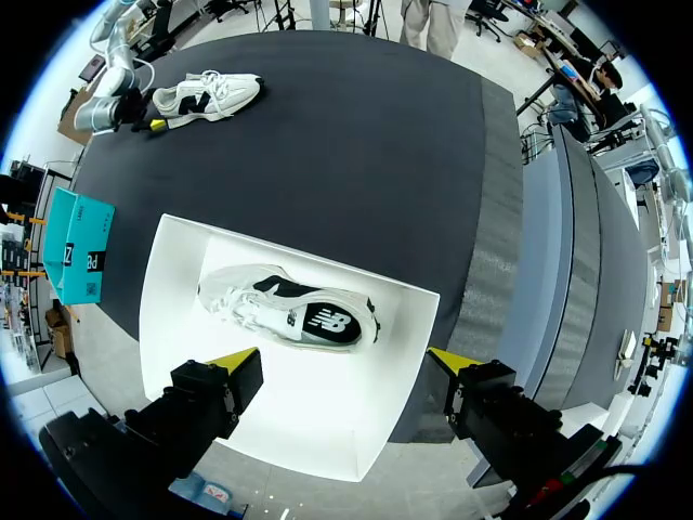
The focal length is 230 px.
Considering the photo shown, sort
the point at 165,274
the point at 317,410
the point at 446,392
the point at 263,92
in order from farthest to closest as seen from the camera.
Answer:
the point at 263,92 > the point at 317,410 > the point at 165,274 > the point at 446,392

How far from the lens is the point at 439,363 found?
0.300ft

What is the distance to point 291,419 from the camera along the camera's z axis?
1.183 ft

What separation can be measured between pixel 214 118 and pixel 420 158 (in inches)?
18.12

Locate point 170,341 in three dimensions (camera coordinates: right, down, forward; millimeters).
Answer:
(-310, 136, 305)

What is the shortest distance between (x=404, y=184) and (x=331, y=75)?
329 millimetres

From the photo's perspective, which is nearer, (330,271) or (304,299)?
(304,299)

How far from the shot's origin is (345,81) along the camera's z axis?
1.303 feet

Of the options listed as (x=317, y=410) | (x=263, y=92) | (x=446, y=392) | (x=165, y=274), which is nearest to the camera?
(x=446, y=392)

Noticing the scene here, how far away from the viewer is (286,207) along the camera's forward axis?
0.383 metres

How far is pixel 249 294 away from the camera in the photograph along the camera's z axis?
0.292 metres

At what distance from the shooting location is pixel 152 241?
0.377 m

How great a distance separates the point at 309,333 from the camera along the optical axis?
0.329m

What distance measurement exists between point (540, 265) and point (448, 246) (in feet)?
0.937

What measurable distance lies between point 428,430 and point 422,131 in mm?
626

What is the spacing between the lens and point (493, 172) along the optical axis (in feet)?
1.289

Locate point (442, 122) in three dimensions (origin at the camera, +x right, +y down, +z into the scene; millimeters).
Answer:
(214, -311, 396)

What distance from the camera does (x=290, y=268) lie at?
1.239 feet

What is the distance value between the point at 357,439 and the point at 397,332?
222 mm

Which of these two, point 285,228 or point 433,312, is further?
point 285,228

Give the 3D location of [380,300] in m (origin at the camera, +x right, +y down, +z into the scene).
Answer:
(0.060, 0.059, 0.376)

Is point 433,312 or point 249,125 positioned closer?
point 433,312

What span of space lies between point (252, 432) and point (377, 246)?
393 mm
